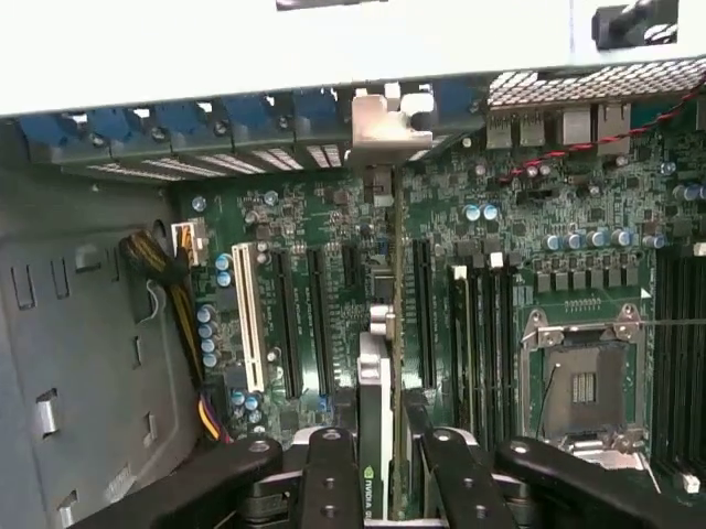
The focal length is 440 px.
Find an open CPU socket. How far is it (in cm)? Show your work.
Position in the image: (579, 379)
Opposite edges: (521, 386), (644, 386)
Size in the image = 644 - 521 = 123 px
Physical size ≈ 7.7 cm
Depth = focal length × physical size / size in the image = 440 × 7.7 / 123 = 27.5 cm
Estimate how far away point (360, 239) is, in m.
0.25
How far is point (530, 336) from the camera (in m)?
0.26
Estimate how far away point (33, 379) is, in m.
0.14
